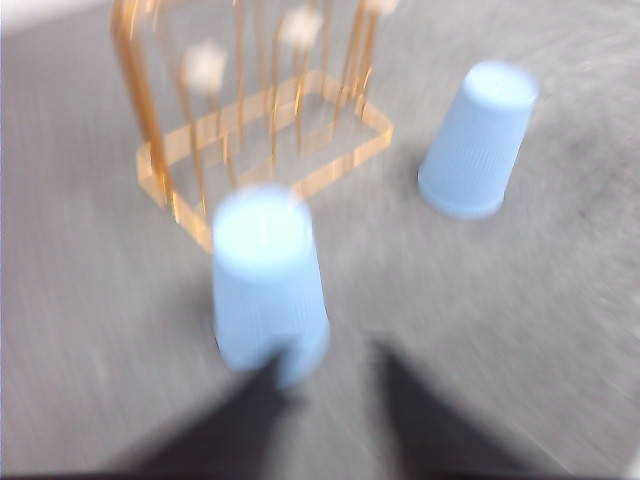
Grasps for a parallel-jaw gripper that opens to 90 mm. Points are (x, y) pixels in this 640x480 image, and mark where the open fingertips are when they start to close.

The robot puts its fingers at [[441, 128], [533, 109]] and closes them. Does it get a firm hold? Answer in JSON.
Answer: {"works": true}

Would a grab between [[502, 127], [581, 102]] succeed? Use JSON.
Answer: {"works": false, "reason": "finger_hits_object"}

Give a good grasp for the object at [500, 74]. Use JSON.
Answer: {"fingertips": [[437, 106], [539, 134]]}

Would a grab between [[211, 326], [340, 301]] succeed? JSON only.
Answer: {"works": false, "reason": "slips"}

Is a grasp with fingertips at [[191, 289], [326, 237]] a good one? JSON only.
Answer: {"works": true}

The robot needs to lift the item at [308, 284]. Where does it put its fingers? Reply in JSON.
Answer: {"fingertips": [[197, 281], [331, 261]]}

